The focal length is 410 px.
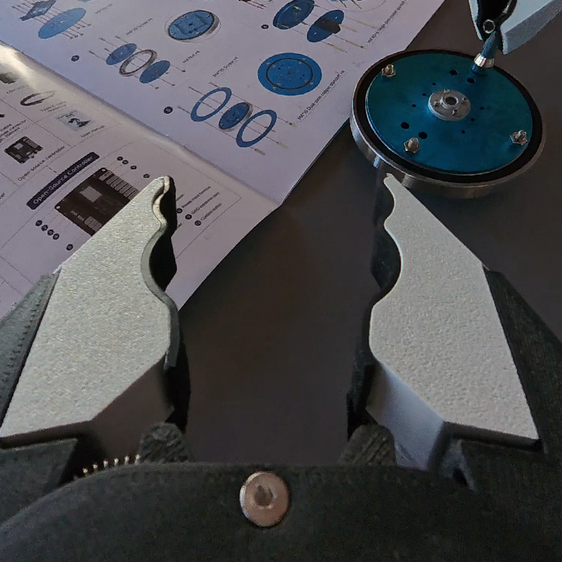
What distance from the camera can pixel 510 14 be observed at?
0.16 metres

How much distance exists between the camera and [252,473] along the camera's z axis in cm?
5.8

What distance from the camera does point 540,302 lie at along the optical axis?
0.611 feet

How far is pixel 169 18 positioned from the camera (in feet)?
0.84

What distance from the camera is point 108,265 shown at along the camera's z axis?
0.09 metres

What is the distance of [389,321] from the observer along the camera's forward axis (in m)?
0.08

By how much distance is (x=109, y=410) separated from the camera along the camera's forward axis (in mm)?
68

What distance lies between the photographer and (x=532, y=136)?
0.618 feet

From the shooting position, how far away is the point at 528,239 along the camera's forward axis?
0.646 feet
